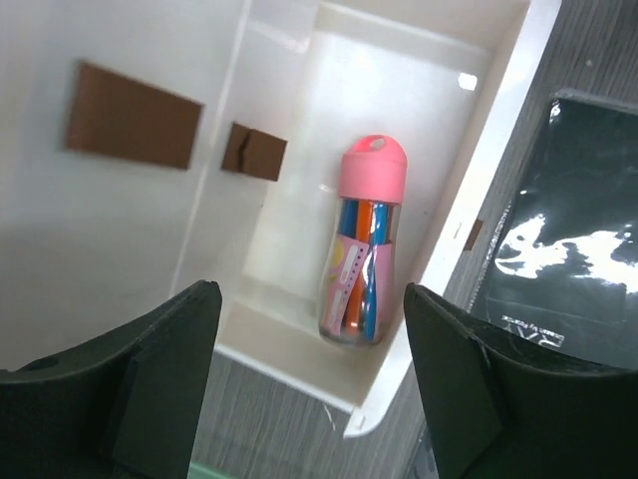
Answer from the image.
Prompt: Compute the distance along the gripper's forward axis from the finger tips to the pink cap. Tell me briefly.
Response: The gripper's remaining advance to be level with the pink cap is 10.0 centimetres.

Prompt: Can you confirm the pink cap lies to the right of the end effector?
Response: Yes

